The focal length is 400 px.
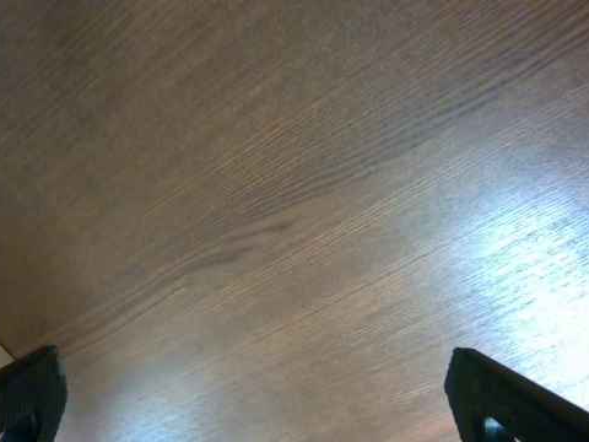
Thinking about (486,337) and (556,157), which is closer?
(556,157)

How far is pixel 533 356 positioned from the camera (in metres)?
0.337

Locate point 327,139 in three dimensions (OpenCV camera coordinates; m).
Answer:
(0.023, -0.059, 0.289)

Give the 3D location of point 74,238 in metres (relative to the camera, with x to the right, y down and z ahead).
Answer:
(-0.185, 0.015, 0.318)

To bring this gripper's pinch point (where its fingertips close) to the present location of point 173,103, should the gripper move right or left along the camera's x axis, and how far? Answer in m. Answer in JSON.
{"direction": "left", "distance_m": 0.080}

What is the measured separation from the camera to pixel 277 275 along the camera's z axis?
322mm

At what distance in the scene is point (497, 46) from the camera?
0.269 metres

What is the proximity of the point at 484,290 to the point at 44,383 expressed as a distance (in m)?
0.312

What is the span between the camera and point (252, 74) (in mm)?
276

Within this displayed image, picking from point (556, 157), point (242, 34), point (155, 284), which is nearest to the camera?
point (242, 34)

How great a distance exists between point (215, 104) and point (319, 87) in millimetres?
75

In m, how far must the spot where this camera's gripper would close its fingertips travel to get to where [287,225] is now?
0.217

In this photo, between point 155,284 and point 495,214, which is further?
point 155,284

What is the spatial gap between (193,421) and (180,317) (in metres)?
0.113

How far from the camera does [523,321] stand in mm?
327

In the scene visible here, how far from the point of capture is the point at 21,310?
1.121 ft

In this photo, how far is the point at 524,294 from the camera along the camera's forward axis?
320 millimetres

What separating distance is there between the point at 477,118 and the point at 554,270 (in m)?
0.131

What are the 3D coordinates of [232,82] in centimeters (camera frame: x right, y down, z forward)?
(-4.4, -9.8, 27.9)

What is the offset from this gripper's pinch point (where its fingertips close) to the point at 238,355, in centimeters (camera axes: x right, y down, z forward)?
(-4.1, 8.4, 25.2)

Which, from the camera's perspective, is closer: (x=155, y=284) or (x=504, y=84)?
(x=504, y=84)

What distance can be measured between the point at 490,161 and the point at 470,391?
238 millimetres

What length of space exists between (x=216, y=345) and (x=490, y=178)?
0.254m

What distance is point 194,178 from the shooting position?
300mm

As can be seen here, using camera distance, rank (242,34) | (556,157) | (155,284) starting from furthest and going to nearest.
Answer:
(155,284), (556,157), (242,34)

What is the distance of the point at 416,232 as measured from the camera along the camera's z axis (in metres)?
0.308

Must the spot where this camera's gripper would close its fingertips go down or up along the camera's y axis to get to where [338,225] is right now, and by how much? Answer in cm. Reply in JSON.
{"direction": "up", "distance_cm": 3.1}
